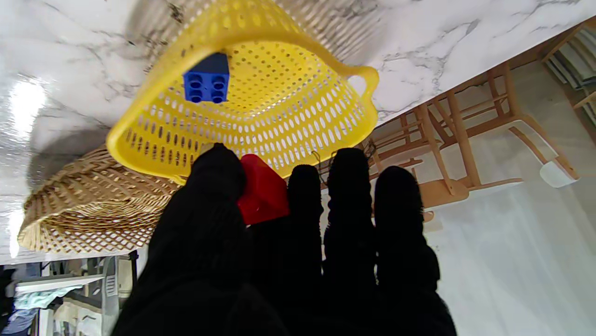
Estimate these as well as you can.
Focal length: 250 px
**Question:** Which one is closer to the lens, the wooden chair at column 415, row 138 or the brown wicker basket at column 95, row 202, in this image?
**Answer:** the brown wicker basket

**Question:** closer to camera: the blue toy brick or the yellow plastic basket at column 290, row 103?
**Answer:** the blue toy brick

